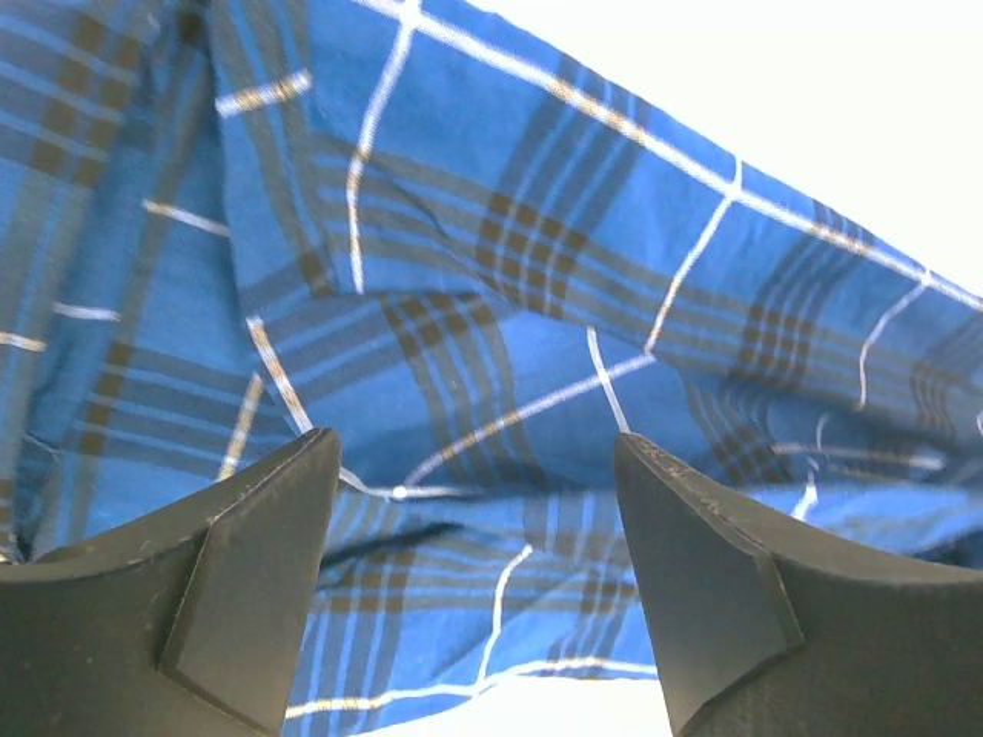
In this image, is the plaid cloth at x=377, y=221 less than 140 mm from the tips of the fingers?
yep

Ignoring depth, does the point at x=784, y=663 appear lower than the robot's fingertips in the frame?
yep

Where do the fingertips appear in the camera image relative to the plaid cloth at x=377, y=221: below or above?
below

